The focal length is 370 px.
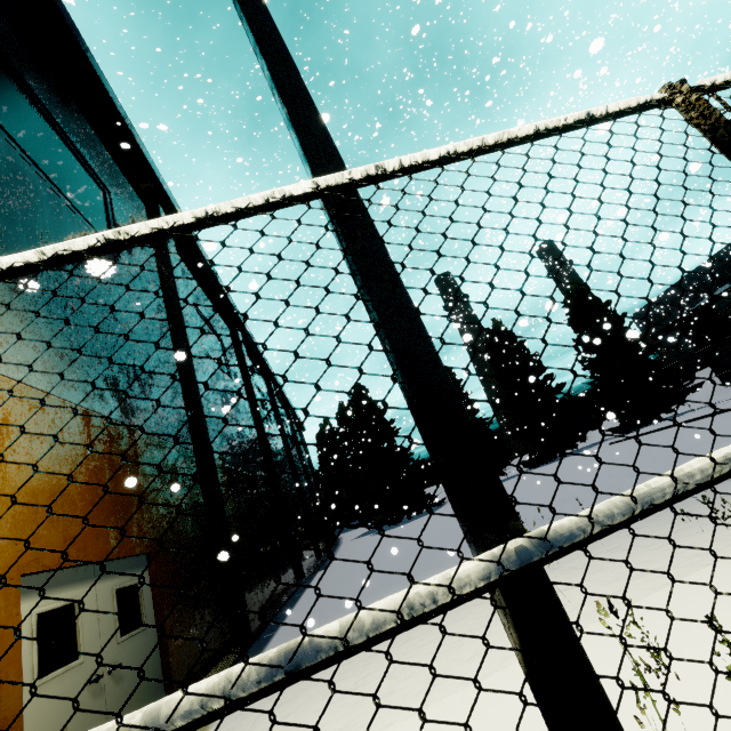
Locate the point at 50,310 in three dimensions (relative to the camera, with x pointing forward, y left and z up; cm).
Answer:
(636, 548, 96)

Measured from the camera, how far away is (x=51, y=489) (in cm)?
507

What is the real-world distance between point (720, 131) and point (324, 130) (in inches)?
78.4

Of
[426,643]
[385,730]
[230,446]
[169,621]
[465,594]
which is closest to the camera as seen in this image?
[465,594]

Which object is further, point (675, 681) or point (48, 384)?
point (48, 384)

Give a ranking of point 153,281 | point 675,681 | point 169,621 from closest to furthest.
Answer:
point 675,681
point 169,621
point 153,281

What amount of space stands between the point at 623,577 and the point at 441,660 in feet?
7.97

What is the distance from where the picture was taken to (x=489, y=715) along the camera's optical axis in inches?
107

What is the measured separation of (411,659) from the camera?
4551 mm

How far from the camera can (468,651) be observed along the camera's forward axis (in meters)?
4.17

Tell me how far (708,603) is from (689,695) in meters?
1.19

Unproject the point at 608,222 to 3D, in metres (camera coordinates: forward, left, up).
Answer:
(10.85, -7.21, 4.26)

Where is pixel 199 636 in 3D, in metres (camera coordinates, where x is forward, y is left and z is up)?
(7.55, 3.44, -5.61)

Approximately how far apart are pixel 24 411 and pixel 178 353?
229 centimetres

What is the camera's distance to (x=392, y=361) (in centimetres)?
167

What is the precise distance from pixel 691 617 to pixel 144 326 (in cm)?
1178

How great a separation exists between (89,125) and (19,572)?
42.0 feet

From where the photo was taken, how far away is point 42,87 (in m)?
8.93

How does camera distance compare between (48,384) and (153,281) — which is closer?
(48,384)

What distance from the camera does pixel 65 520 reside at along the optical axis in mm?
5125

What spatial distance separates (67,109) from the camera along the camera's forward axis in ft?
32.8

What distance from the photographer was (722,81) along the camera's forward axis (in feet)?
6.30

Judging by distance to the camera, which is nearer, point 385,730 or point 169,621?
point 385,730
